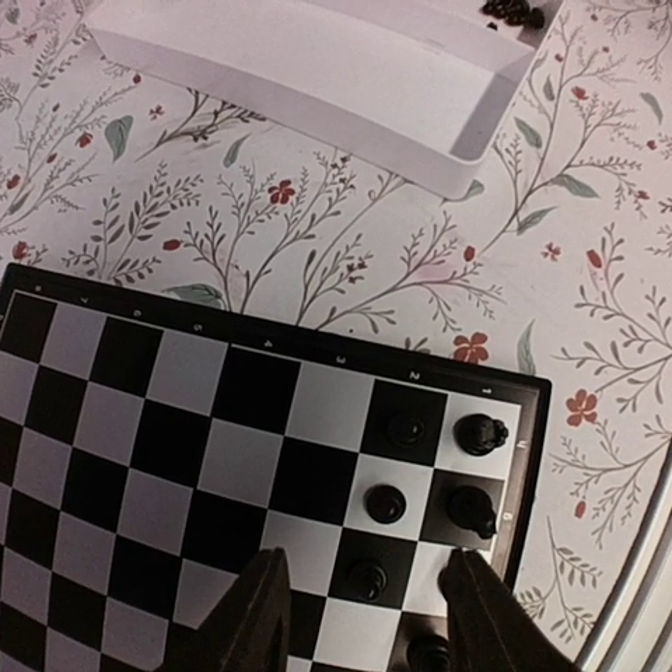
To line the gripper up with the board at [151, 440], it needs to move 9.4 centimetres left.
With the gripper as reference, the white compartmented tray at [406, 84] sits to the right.
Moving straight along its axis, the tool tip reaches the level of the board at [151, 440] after 8.7 centimetres.
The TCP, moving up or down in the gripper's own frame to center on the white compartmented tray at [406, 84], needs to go 10.7 centimetres up.
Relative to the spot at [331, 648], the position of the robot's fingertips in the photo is higher.
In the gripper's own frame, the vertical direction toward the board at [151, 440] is down.
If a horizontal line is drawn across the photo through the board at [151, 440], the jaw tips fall below it.
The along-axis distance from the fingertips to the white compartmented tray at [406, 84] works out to 22.7 centimetres.
